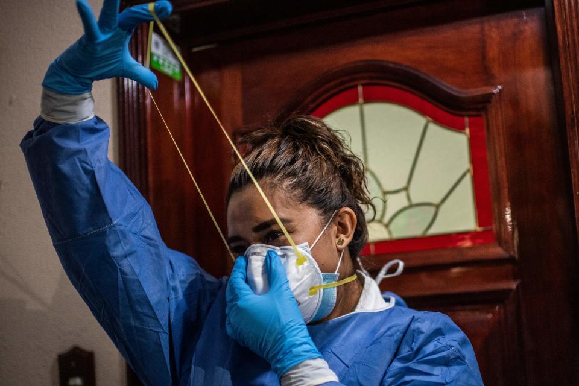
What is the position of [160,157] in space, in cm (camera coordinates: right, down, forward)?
(-39, -11, 167)

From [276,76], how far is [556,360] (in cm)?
116

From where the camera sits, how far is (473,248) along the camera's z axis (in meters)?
1.58

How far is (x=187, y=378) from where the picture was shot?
1207mm

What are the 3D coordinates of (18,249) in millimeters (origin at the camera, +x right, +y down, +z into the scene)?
(-795, 165, 1631)

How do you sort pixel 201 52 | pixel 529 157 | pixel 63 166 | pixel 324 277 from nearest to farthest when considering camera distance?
pixel 63 166 → pixel 324 277 → pixel 529 157 → pixel 201 52

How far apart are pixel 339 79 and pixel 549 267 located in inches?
31.7

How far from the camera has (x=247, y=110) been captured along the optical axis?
5.89ft

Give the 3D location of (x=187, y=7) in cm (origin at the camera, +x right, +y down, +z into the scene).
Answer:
(-30, -55, 166)

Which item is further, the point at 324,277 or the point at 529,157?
the point at 529,157

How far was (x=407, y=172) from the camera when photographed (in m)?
1.66

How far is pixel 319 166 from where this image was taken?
4.44 ft

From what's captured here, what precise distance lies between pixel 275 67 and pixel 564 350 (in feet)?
3.84

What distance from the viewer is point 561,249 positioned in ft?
4.95

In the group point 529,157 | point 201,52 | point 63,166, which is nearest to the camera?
point 63,166

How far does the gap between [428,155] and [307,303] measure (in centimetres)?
68

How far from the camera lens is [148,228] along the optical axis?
46.8 inches

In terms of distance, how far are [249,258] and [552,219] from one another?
87 centimetres

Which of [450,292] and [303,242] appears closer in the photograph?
[303,242]

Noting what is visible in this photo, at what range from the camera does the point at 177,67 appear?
1.79m

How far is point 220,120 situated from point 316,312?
794mm

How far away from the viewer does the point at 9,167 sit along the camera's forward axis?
1654mm

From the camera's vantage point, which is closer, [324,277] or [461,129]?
[324,277]
